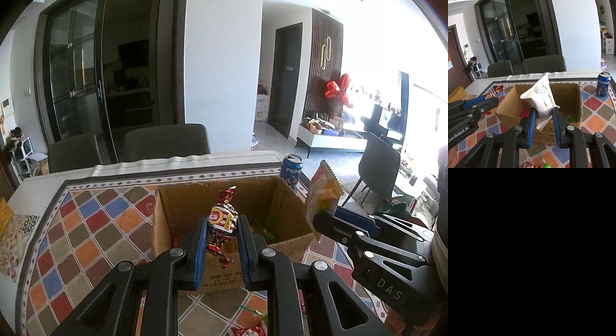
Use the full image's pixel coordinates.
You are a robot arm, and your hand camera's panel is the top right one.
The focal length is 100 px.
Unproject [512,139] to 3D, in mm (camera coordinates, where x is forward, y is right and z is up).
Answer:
(63, -17, -42)

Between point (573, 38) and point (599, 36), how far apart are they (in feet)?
1.278

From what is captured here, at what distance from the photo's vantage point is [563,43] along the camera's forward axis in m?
1.203

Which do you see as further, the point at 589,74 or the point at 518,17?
the point at 518,17

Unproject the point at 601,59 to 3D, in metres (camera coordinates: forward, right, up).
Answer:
(1.668, 1.547, 0.571)

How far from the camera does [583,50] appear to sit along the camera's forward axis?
1.151 m

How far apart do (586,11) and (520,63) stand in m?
1.479

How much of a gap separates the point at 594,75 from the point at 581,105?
45.9 centimetres

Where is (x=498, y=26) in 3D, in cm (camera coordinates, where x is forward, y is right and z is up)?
(152.6, -68.3, 111.3)

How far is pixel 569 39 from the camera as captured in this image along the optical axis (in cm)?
114.5

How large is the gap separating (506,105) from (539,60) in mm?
536

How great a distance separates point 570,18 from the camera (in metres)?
0.968

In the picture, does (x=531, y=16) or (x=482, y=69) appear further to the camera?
(x=531, y=16)

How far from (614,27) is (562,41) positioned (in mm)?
2566

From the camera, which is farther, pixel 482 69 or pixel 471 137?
pixel 482 69

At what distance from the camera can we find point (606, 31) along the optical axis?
224.4 cm

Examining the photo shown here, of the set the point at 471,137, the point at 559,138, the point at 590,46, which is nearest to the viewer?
the point at 559,138

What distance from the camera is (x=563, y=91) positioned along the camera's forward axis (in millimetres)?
294

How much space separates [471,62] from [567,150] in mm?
2430

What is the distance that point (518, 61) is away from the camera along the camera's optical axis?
1824 mm

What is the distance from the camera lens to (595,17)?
80.6 cm

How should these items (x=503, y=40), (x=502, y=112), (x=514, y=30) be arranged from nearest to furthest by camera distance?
(x=502, y=112) < (x=514, y=30) < (x=503, y=40)

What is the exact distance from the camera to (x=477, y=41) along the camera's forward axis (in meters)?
1.750
